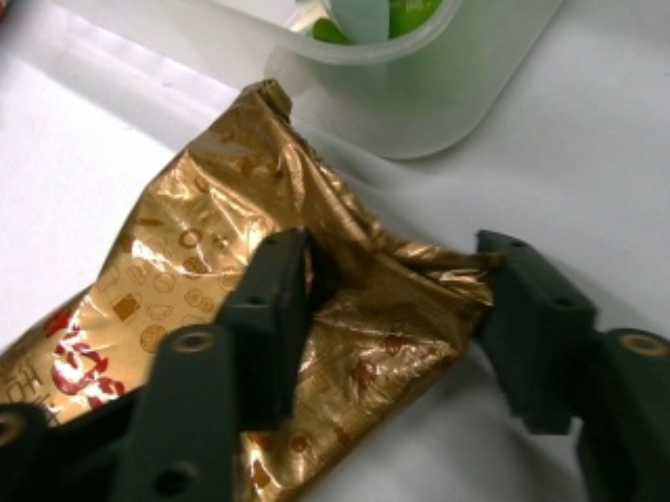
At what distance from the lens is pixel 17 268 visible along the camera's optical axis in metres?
0.168

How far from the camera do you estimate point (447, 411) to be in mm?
103

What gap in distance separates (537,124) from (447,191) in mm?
30

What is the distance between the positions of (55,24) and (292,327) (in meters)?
0.224

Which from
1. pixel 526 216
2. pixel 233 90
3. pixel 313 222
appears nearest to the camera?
pixel 313 222

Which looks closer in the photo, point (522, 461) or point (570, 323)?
point (570, 323)

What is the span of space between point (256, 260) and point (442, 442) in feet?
0.194

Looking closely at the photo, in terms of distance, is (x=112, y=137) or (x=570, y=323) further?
(x=112, y=137)

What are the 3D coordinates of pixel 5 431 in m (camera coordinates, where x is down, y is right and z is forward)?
(0.022, -0.039, 0.056)

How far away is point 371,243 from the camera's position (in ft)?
0.275

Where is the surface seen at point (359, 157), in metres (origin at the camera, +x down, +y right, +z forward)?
(-0.028, 0.007, 0.135)

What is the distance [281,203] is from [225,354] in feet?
0.123

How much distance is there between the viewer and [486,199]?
4.63 inches

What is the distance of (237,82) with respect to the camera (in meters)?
0.157

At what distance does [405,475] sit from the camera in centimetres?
10.1

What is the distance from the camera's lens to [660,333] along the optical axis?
0.309ft

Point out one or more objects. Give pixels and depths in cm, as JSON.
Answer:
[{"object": "gold packet", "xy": [172, 264], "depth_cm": 10.3}]

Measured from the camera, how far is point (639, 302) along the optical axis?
9.8cm
